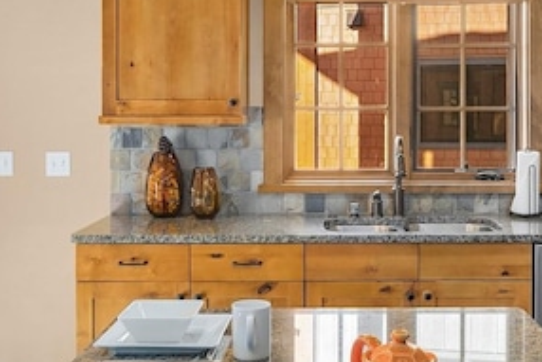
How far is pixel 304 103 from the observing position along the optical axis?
14.8 ft

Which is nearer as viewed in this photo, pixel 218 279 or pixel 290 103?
pixel 218 279

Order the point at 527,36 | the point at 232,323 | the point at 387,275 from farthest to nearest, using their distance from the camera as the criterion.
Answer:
the point at 527,36 → the point at 387,275 → the point at 232,323

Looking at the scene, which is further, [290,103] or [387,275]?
[290,103]

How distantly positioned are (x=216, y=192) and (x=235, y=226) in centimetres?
36

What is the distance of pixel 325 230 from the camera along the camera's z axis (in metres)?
3.85

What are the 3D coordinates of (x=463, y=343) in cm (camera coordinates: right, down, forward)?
(42, 35, 197)

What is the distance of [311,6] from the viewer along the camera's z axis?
4498 millimetres

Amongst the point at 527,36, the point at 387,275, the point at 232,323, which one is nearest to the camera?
the point at 232,323

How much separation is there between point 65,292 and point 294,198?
119 cm

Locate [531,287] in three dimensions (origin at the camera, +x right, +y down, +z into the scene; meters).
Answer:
(1.04, 0.42, 3.61)

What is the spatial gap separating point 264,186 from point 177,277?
84 cm

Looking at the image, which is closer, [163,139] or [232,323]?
[232,323]

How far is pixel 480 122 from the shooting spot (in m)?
4.47

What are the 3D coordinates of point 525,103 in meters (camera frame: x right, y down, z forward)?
(1.21, -0.37, 4.36)

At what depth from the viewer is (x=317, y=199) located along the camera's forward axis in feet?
14.5

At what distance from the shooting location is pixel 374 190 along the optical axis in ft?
14.4

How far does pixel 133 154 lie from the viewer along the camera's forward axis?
4.48 metres

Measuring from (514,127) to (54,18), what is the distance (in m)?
2.24

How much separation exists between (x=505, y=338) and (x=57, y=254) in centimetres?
295

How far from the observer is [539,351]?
6.23 feet

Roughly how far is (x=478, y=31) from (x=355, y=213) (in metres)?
1.06

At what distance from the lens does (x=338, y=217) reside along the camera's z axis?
432 cm
